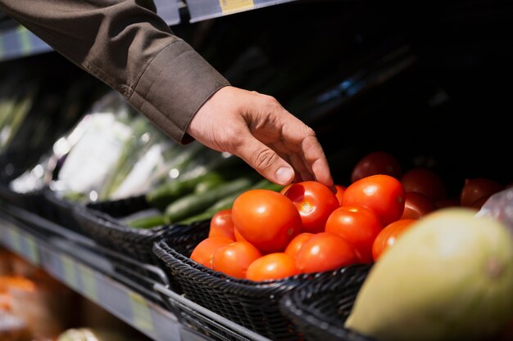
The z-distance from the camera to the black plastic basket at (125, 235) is 117cm.
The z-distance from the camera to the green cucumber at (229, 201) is 126cm.
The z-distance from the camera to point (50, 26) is 113cm.
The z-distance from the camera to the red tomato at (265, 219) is 95cm.
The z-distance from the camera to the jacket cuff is 104cm.
